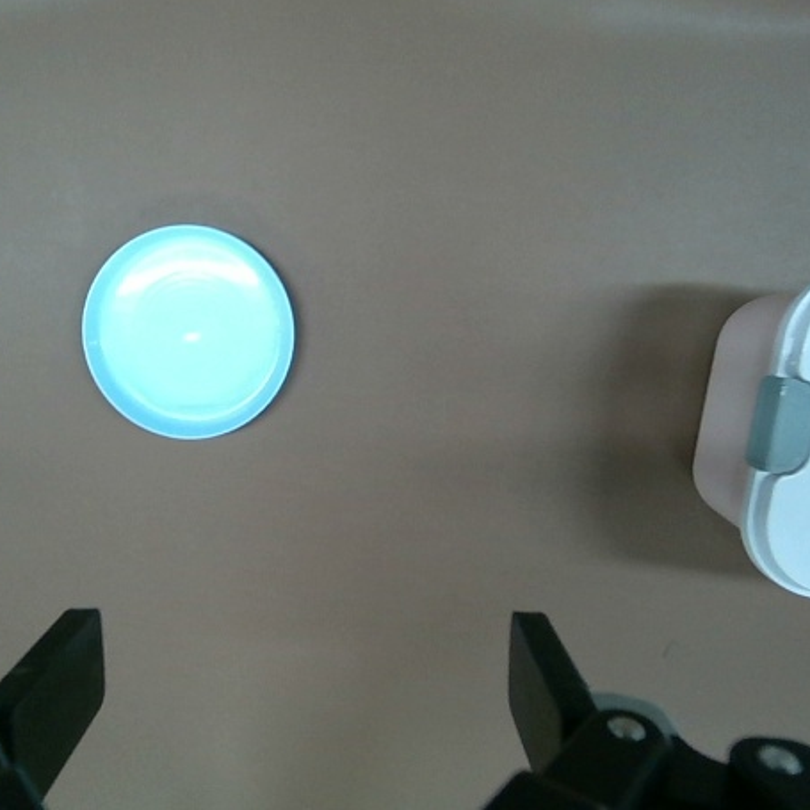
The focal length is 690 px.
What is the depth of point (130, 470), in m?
0.635
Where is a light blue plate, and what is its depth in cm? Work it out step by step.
Pixel: (187, 315)
Endpoints: (87, 298), (290, 366)
Apparent size = √((290 - 87)² + (366 - 298)²) = 214 px
True size ≈ 18.6 cm
Depth = focal length × true size / apparent size = 690 × 18.6 / 214 = 60.0 cm
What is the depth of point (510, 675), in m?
0.151
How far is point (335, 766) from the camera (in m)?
0.670
